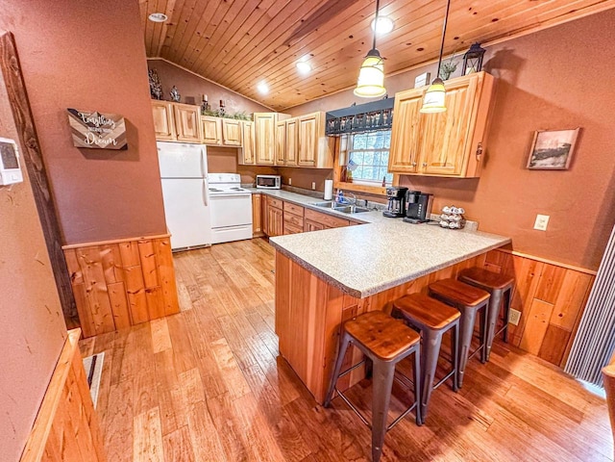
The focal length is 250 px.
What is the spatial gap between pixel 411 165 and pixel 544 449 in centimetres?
214

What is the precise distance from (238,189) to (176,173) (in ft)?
4.23

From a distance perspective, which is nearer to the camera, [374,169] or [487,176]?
[487,176]

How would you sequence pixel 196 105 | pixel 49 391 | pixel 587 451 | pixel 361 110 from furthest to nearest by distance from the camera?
1. pixel 196 105
2. pixel 361 110
3. pixel 587 451
4. pixel 49 391

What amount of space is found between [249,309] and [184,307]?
2.18 ft

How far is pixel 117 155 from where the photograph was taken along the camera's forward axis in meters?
1.98

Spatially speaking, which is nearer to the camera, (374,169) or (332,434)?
(332,434)

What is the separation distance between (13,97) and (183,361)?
2087 millimetres

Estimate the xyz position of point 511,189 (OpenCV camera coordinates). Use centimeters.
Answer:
(168, -34, 209)

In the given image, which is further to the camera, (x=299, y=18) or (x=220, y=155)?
(x=220, y=155)

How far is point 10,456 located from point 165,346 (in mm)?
1699

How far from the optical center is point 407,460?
131cm

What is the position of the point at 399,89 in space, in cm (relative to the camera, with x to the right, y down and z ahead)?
(103, -159, 285)

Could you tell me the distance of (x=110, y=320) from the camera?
2207 millimetres

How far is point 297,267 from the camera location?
1.59 metres

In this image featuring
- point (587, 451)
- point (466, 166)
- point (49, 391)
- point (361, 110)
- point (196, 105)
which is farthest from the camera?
point (196, 105)

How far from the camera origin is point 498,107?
2.08 m

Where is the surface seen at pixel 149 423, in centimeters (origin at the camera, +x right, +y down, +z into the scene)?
(-91, 110, 146)

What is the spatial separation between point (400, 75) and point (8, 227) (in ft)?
10.9

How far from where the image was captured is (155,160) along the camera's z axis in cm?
213

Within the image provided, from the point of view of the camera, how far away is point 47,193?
6.02ft

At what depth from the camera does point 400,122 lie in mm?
2504

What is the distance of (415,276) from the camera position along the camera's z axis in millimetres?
1336
